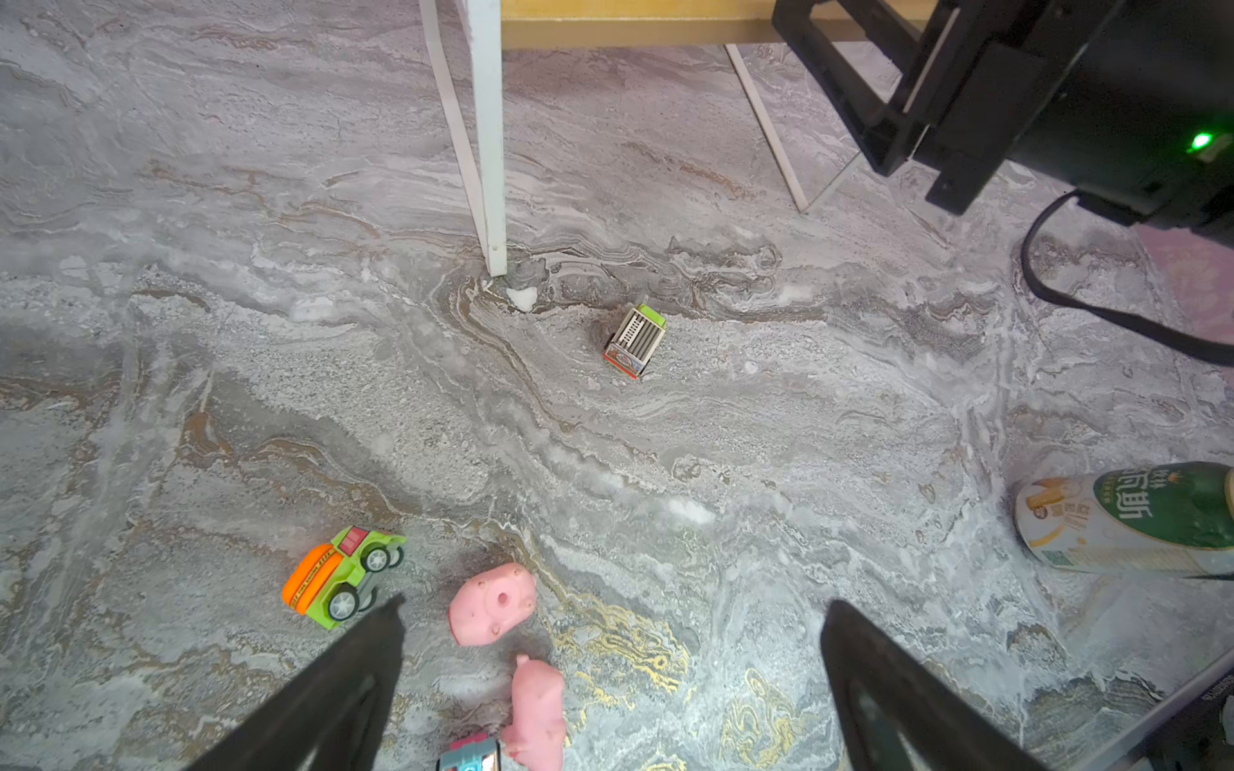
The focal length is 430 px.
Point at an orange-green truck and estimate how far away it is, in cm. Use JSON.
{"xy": [339, 578], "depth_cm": 21.1}
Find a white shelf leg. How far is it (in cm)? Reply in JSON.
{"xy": [492, 166], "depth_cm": 21.6}
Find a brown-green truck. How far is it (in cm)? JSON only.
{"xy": [634, 339], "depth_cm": 27.7}
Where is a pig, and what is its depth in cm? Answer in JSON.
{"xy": [492, 604], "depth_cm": 22.3}
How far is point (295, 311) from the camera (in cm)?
26.8
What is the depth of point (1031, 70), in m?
0.118
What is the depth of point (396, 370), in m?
0.272
